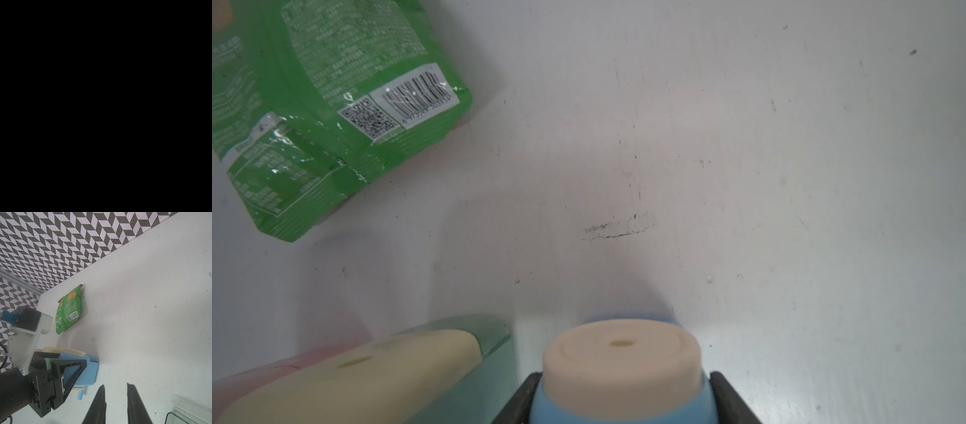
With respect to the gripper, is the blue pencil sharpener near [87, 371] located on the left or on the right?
left

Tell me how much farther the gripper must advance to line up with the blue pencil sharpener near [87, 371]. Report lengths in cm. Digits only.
12.0

